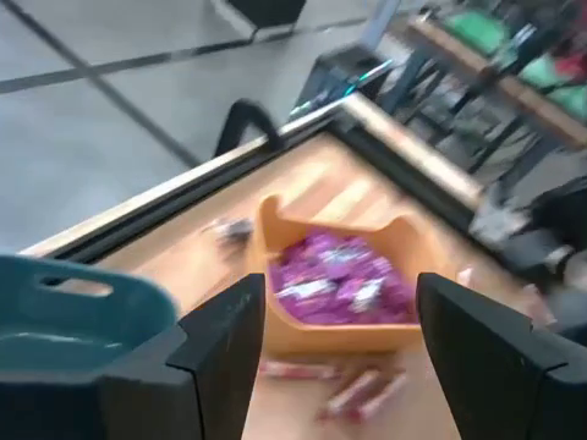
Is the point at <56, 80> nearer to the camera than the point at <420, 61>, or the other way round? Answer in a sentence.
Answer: Between the point at <56, 80> and the point at <420, 61>, the nearer to the camera turns out to be the point at <420, 61>.
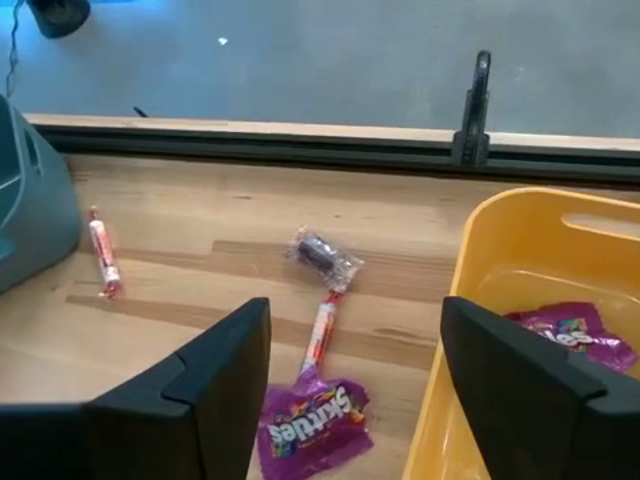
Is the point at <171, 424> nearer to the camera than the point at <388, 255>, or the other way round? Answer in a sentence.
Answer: Between the point at <171, 424> and the point at <388, 255>, the nearer to the camera turns out to be the point at <171, 424>.
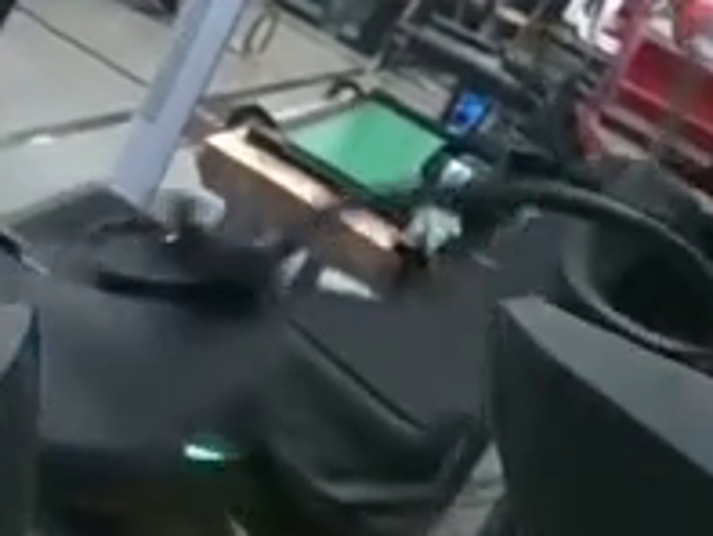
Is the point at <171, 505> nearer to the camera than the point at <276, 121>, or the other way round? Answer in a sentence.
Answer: Between the point at <171, 505> and the point at <276, 121>, the nearer to the camera turns out to be the point at <171, 505>.
